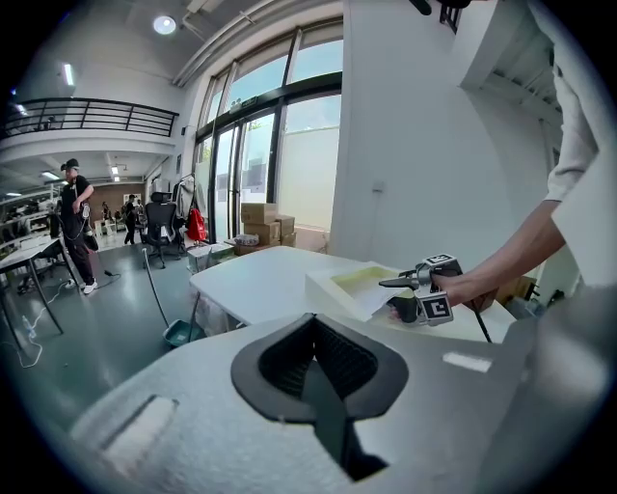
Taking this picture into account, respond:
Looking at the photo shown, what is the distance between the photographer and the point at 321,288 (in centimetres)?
36.4

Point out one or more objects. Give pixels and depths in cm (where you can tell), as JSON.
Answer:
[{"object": "person", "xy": [75, 222]}, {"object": "folder", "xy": [357, 282], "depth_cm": 48.0}]

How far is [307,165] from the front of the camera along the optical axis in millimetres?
1641

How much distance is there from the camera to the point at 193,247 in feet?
7.874

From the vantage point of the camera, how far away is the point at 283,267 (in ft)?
2.021

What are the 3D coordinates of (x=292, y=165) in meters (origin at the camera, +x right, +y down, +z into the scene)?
(-0.215, -1.013, 1.723)

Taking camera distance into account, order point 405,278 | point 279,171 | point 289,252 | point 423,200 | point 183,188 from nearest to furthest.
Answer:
1. point 405,278
2. point 289,252
3. point 423,200
4. point 279,171
5. point 183,188

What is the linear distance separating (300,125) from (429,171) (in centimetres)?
159.6

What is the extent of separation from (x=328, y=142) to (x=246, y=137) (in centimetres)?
147.6

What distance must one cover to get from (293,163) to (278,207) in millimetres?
618

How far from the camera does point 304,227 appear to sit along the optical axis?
180.6cm

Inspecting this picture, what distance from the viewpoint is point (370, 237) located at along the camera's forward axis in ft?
3.975

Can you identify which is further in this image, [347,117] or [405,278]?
[347,117]

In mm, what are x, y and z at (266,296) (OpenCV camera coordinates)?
(-124, 151, 401)

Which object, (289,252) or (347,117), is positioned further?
(347,117)

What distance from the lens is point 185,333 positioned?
2.586 ft

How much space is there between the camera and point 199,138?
249.7 centimetres

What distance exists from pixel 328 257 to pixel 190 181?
293.3cm
